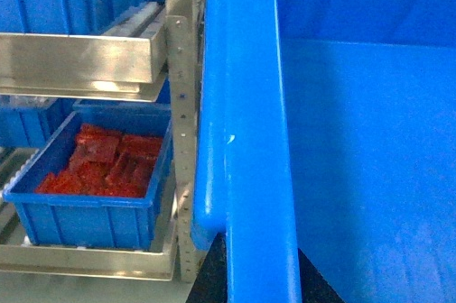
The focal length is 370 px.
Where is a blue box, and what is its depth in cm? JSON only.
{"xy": [54, 219], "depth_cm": 86.8}
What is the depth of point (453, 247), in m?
0.242
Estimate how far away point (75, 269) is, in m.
0.930
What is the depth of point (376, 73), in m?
0.305
